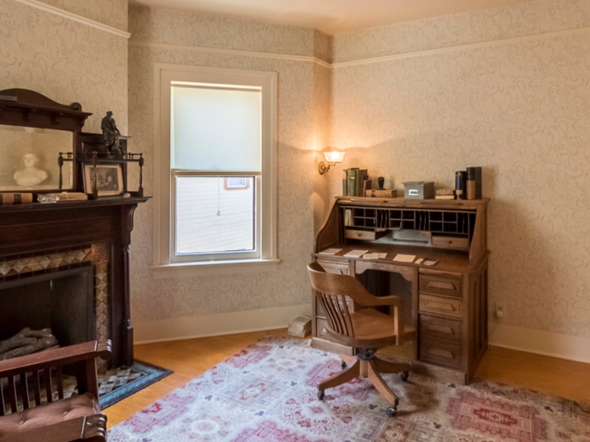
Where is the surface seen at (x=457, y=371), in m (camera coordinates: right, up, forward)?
(1.09, -1.00, 2.71)

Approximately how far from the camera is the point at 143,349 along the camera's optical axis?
3317mm

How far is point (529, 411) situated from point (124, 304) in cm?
270

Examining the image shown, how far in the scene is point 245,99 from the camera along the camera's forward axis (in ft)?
11.5

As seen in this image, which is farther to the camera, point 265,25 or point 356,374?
point 265,25

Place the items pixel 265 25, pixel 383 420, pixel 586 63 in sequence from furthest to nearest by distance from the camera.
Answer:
pixel 265 25
pixel 586 63
pixel 383 420

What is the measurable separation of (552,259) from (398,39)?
221cm

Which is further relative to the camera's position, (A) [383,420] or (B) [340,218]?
(B) [340,218]

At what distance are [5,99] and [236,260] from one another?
1989mm

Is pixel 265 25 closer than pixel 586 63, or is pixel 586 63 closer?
pixel 586 63

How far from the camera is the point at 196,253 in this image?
350cm

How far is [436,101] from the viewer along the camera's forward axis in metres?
3.35

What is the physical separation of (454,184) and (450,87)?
811 millimetres

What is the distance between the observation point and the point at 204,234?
3521 mm

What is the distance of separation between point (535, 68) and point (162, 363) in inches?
140

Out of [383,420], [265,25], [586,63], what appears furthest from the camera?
[265,25]

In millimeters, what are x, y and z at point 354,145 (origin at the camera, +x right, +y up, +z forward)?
(564, 719, 3768)

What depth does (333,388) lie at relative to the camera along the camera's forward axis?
2658 millimetres

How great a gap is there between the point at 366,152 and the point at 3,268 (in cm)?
283

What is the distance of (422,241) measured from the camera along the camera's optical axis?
3.28 metres

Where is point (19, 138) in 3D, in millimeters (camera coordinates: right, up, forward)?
(-1622, 492, 2441)

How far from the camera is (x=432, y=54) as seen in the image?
3318 millimetres

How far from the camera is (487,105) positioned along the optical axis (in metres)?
3.16
